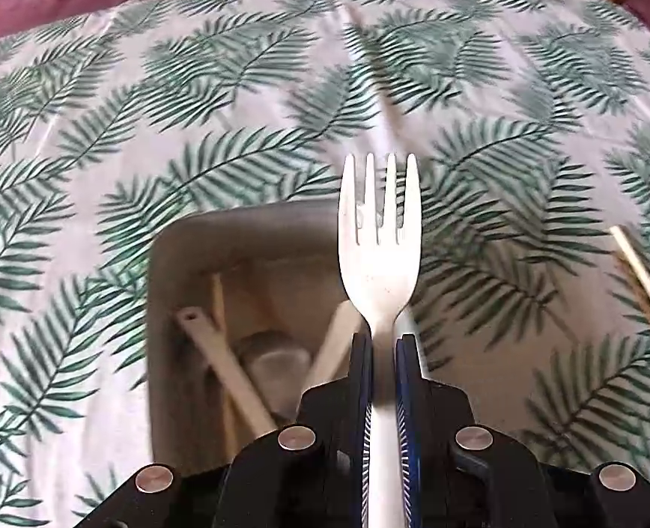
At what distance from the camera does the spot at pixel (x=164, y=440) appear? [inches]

7.2 inches

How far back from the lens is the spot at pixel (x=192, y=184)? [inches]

12.6 inches

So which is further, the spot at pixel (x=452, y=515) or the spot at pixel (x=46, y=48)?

the spot at pixel (x=46, y=48)

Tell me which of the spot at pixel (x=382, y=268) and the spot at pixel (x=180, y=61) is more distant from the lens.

the spot at pixel (x=180, y=61)

